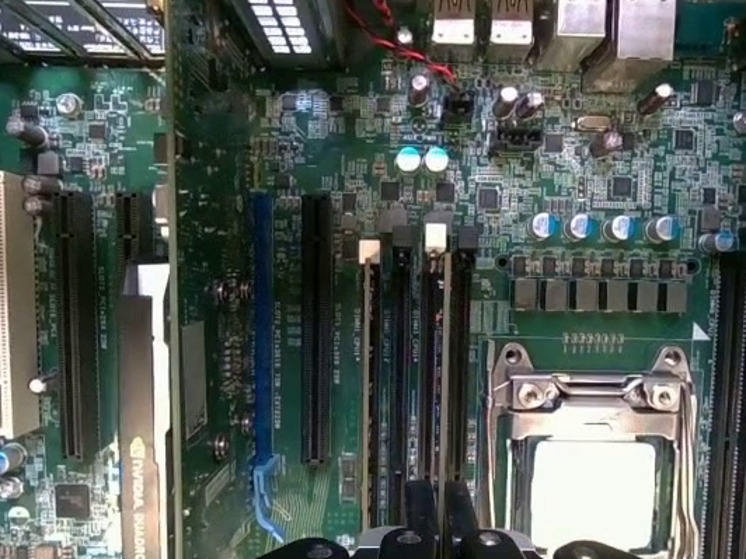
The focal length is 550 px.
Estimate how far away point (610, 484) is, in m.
0.188
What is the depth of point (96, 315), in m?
0.187
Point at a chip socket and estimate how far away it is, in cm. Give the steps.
Location: (593, 461)
Edges: (509, 457), (694, 460)
Apparent size = √((694 − 509)² + (460 − 457)²) = 185 px
True size ≈ 6.5 cm
Distance from the camera = focal length × true size / apparent size = 550 × 6.5 / 185 = 19.3 cm
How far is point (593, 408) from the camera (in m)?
0.188
